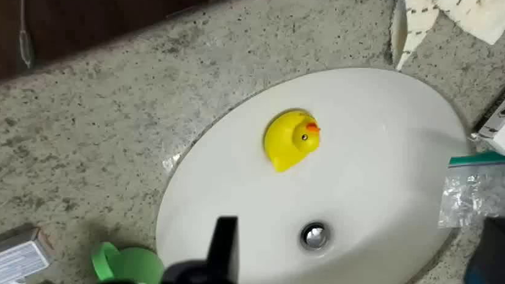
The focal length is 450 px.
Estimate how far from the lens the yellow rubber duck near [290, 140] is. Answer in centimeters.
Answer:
52.5 cm
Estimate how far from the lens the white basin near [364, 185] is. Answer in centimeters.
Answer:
59.1 cm
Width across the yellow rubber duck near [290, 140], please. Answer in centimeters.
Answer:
6.9 cm
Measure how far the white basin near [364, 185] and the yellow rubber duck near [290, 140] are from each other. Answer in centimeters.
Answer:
13.0 cm
